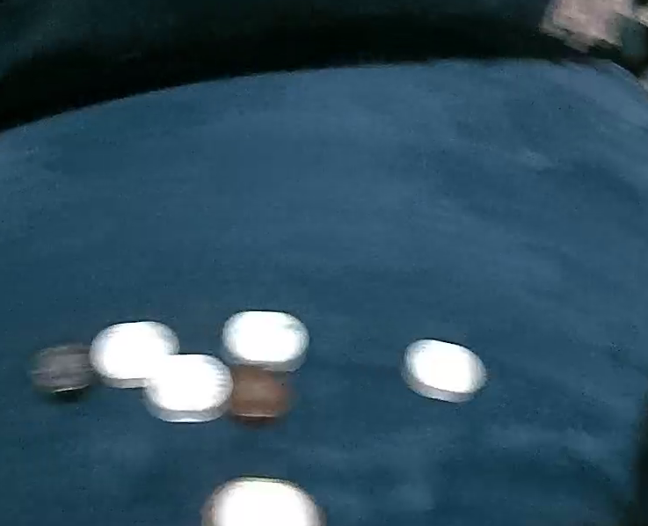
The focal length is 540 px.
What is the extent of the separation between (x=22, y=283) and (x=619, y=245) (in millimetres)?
436

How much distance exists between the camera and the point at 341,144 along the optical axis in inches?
15.54

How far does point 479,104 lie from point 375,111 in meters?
0.126

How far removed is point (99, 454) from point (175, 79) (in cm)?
29.4

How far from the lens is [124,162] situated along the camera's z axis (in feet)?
1.101

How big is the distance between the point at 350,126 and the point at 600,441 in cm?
28.6

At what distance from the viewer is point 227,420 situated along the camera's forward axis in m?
0.234

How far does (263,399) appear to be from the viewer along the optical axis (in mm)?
236

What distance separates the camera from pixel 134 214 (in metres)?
0.307

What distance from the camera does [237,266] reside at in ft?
0.974

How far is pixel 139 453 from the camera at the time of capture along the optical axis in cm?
21.4

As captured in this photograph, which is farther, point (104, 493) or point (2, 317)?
point (2, 317)

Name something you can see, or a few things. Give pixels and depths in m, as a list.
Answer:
- dark blue cushion (343,198): 0.354 m
- gold-rimmed white tin (261,522): 0.193 m

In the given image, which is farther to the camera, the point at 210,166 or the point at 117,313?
the point at 210,166

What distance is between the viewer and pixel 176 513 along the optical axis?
0.656ft

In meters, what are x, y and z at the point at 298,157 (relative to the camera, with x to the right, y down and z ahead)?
(-0.018, -0.074, 0.372)

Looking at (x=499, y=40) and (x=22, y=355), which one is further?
(x=499, y=40)

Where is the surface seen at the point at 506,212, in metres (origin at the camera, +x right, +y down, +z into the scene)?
(0.135, -0.042, 0.391)
